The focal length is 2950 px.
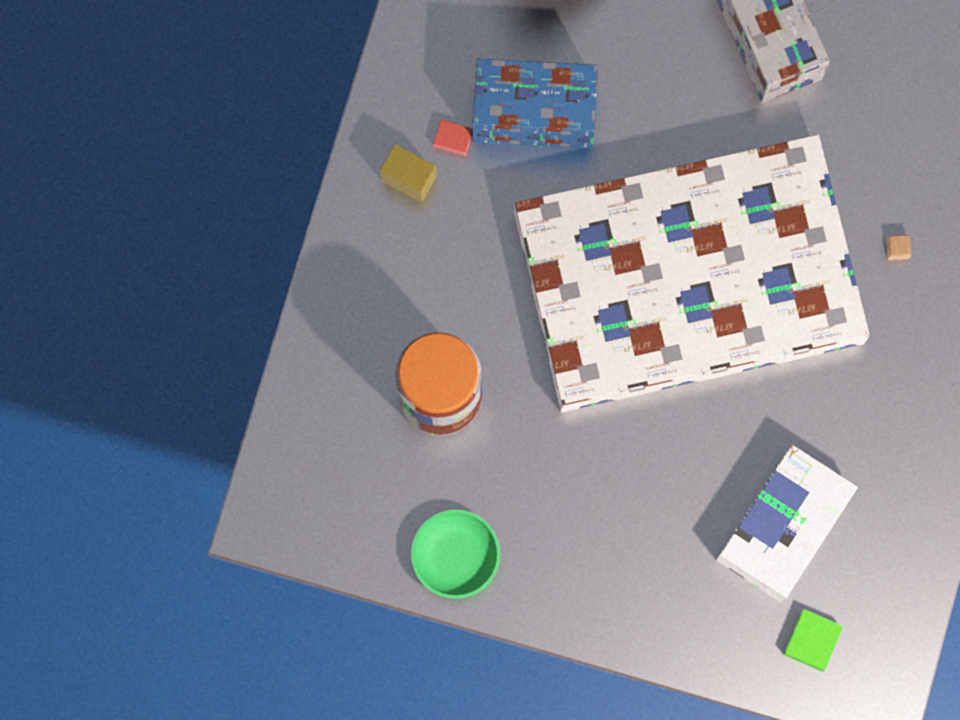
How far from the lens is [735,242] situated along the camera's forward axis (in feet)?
9.686

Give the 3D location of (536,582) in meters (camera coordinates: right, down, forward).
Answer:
(0.056, 0.222, 2.951)

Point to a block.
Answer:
[813, 640]

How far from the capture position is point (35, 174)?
3669 mm

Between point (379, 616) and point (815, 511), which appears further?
point (379, 616)

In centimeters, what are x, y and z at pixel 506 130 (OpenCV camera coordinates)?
(2.7, -23.0, 296.4)

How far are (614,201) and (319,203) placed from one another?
304mm

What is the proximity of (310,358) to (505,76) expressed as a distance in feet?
1.135

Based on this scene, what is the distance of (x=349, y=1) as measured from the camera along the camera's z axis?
3703 mm

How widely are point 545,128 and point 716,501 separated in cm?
41.1

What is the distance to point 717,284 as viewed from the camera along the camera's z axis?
2.945 m

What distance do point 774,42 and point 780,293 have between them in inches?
9.98

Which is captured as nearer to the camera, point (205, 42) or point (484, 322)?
point (484, 322)

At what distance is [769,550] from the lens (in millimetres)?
2895

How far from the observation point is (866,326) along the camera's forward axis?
2938 millimetres

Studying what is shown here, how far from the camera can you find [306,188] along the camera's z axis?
366.4 cm

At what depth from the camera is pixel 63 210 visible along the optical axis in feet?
12.012
